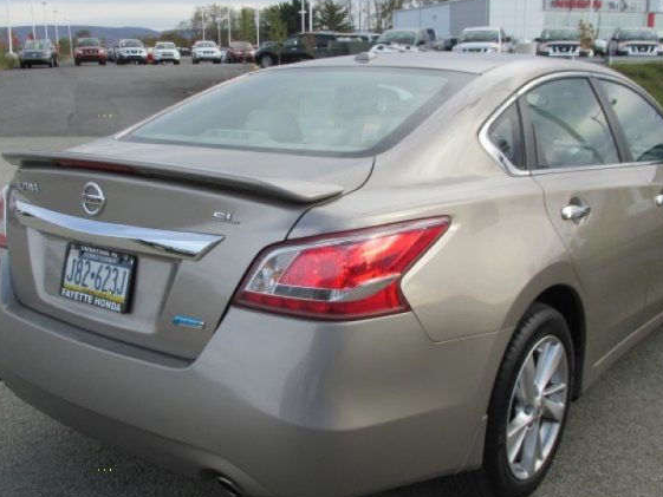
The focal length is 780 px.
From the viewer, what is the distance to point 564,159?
131 inches

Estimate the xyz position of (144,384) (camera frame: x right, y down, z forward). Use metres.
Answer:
(-0.57, 0.42, 2.40)

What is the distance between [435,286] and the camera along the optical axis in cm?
239

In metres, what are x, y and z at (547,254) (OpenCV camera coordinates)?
(0.79, 0.02, 2.85)

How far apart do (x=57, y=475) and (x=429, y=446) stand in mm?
1576

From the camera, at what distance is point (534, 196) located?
2.92 metres

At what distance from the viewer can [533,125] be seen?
3235 millimetres

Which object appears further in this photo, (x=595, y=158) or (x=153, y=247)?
(x=595, y=158)

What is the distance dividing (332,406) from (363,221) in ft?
1.78

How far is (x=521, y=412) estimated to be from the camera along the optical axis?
2.88 m

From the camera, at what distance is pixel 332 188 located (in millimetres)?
2380

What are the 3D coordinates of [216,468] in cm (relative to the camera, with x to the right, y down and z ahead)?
(-34, 65, 232)

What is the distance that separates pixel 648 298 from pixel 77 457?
8.93 feet

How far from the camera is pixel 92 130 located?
18.1 m

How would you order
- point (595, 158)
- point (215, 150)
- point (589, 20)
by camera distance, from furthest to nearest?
point (589, 20) > point (595, 158) > point (215, 150)

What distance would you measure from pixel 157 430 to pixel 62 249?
0.77 m

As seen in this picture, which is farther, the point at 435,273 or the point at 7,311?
the point at 7,311

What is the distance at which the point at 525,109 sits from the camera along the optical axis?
3222 millimetres

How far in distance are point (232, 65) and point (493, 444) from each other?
4485 centimetres

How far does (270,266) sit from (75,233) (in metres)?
0.79

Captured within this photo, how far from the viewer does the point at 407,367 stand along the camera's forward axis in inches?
92.1

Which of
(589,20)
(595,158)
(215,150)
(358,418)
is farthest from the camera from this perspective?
(589,20)
